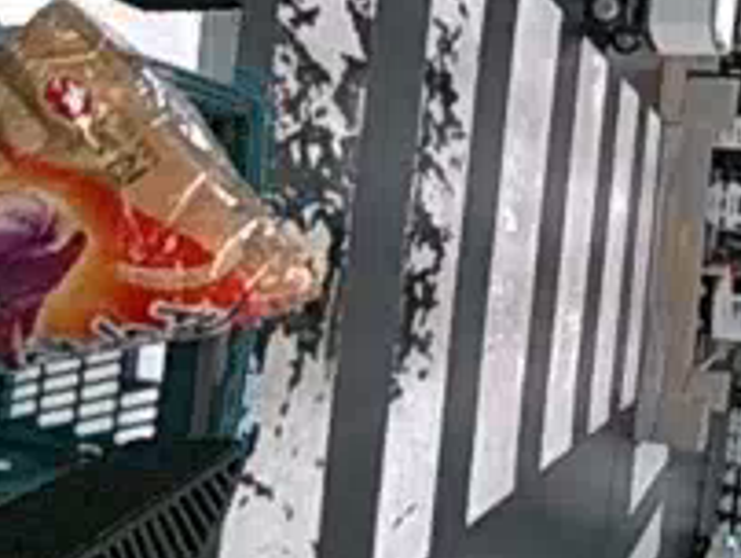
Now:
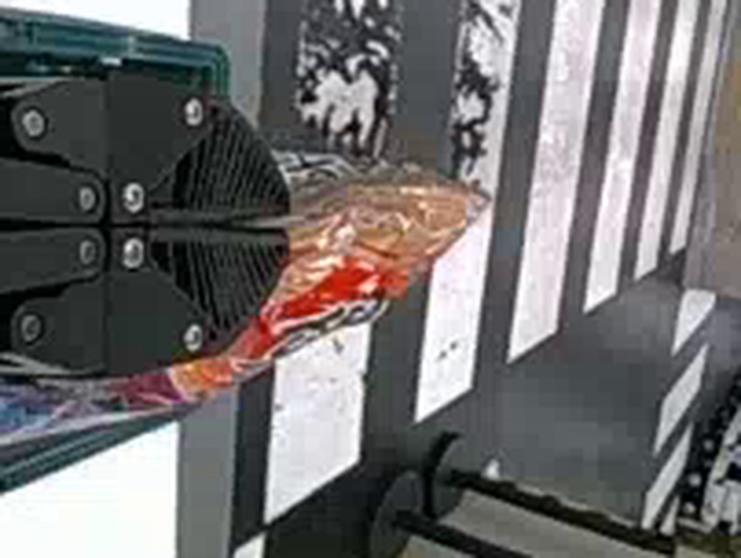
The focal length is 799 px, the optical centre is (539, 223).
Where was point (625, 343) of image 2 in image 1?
[582, 503]
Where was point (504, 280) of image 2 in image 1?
[460, 437]
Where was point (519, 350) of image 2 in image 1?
[476, 515]
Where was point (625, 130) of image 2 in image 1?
[571, 281]
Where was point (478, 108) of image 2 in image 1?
[430, 258]
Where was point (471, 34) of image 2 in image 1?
[423, 185]
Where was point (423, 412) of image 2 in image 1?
out of view
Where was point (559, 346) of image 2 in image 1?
[516, 509]
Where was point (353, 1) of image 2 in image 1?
[310, 151]
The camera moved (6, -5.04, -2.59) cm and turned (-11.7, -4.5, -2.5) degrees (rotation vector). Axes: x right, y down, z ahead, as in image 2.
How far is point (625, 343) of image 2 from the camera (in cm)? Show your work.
Match in image 1: (582, 503)
Lens distortion: small
Without the rotation = (582, 503) rotated by (11.7, 4.5, 2.5) degrees = (634, 334)
Shift in x = 634 - 625 = 9 px, too small to triangulate
Estimated depth ≈ 517.3 cm
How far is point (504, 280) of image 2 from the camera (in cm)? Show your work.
Match in image 1: (460, 437)
Lens distortion: small
Without the rotation = (460, 437) rotated by (11.7, 4.5, 2.5) degrees = (519, 266)
Shift in x = 519 - 504 = 15 px
Pixels from centre = 519 - 539 = -20 px
Depth = (focal length * move right - pixels from centre * move ahead) / shift = (799 * 6 - (-20) * (-2.59)) / 15 = (4794 - 51.8) / 15 = 4742.2 / 15 = 316.1 cm
